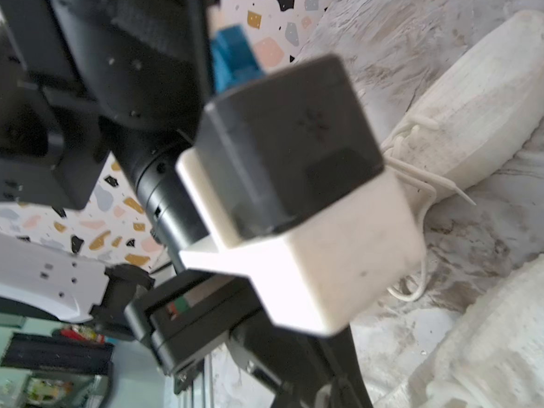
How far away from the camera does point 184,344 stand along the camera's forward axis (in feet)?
0.349

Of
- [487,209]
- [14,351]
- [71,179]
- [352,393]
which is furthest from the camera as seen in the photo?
[14,351]

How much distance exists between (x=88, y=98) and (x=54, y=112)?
16 mm

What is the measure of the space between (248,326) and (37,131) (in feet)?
0.404

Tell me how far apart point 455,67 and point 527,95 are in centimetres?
6.0

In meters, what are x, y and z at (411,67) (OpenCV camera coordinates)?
(0.144, -0.130, 0.309)

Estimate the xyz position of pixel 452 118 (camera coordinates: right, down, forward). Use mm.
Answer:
(121, -53, 195)

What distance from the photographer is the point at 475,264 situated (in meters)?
0.186

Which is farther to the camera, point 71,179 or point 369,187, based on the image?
point 71,179

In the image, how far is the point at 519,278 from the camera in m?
0.135

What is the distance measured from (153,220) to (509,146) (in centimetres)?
21.5

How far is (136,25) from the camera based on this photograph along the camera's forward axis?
104 millimetres

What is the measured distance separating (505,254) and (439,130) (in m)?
0.085

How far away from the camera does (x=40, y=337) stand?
772 millimetres

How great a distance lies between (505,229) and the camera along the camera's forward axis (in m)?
0.178

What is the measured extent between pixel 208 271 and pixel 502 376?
0.437 ft

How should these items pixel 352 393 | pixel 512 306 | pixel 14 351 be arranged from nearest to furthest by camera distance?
pixel 352 393
pixel 512 306
pixel 14 351

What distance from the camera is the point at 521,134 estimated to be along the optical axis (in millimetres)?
181

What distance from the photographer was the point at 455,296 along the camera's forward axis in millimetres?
189

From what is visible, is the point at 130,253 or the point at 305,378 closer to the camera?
the point at 305,378

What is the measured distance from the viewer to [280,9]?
23.46 inches

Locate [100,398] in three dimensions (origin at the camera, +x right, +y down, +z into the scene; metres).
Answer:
(-0.393, 0.426, 0.777)
